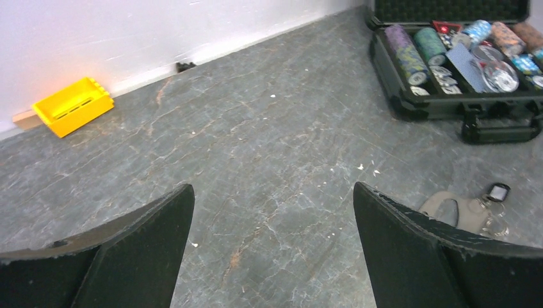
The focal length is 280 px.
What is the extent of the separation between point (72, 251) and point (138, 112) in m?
0.471

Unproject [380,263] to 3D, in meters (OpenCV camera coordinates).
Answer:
(0.042, 0.044, 0.111)

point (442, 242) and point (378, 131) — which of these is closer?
point (442, 242)

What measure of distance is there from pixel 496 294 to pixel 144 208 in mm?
109

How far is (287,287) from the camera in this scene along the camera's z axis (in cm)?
33.9

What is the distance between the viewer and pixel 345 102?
1.656 feet

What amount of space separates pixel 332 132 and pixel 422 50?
0.753 feet

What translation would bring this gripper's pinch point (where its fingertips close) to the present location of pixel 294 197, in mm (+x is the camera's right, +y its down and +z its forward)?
(30, 43, 254)

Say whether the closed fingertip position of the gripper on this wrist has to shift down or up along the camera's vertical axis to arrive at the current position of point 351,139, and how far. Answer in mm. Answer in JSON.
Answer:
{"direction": "up", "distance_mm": 44}

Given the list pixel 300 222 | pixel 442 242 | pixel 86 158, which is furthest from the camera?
pixel 86 158

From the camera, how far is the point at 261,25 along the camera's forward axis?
0.603 m

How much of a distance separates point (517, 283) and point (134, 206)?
0.424 m

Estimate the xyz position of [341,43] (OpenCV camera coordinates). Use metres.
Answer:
(0.142, -0.239, 0.596)

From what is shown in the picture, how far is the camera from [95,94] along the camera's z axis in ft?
1.588

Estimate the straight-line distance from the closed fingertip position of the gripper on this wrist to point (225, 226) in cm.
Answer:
25.2

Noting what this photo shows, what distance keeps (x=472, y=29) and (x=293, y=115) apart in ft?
1.205

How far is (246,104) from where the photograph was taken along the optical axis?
49.8 cm

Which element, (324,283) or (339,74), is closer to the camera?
(324,283)

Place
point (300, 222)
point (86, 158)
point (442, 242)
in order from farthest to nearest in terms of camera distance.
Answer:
point (86, 158) > point (300, 222) > point (442, 242)

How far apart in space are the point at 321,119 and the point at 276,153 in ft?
0.346

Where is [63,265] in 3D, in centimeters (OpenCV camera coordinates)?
(-4.5, 2.3, 5.8)

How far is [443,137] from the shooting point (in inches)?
18.34

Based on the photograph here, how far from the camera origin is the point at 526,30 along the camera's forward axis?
0.527m

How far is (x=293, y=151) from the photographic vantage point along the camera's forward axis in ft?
1.464

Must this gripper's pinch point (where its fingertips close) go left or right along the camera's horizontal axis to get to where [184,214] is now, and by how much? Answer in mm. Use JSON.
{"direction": "left", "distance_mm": 42}

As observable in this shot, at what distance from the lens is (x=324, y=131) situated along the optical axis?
18.45 inches

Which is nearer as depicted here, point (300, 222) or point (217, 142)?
point (300, 222)
